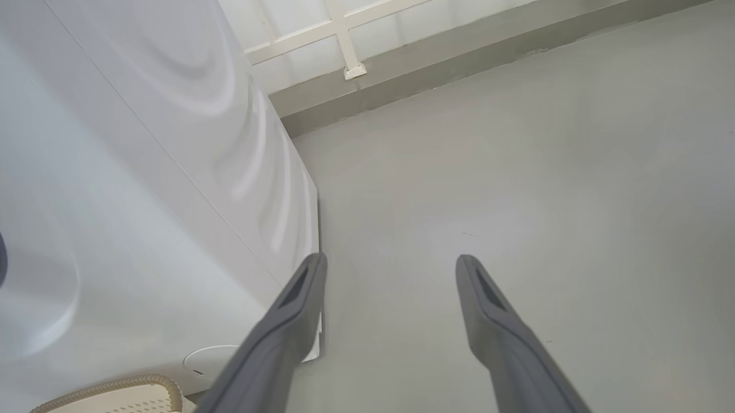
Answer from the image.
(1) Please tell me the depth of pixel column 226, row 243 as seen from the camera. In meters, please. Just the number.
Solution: 0.342
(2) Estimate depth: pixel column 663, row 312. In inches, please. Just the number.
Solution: 15.3
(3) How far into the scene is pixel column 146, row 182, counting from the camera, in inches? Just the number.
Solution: 10.4
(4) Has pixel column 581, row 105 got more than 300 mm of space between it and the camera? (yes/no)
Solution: Yes
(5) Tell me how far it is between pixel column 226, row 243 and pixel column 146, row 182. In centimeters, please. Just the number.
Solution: 10.0
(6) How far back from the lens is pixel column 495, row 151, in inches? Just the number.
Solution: 28.8
